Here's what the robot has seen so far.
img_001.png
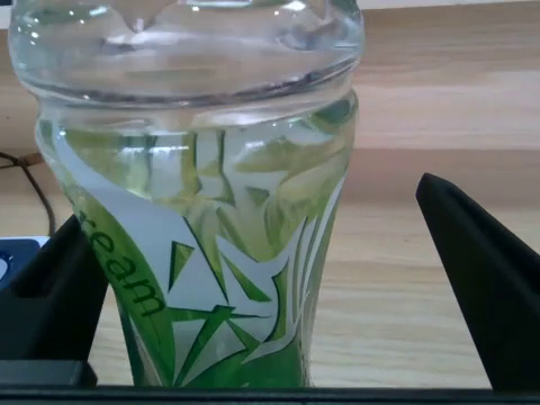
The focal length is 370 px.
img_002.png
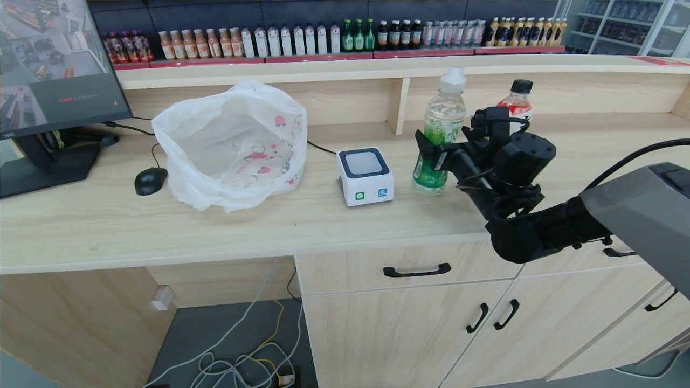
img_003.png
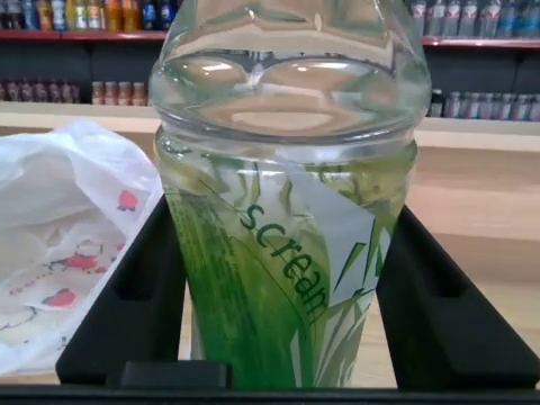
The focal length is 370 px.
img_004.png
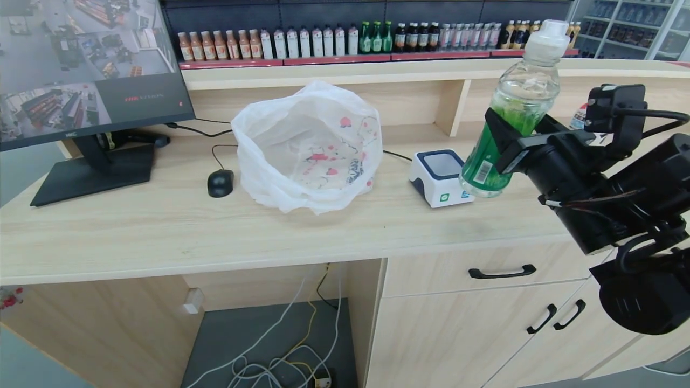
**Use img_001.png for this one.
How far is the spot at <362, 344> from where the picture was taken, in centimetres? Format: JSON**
{"result_cm": 22.7}

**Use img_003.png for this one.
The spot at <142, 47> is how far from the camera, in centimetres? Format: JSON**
{"result_cm": 198.0}

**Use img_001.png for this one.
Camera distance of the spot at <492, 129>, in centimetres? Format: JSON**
{"result_cm": 44.3}

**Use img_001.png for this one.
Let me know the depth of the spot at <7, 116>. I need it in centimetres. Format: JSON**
{"result_cm": 50.3}

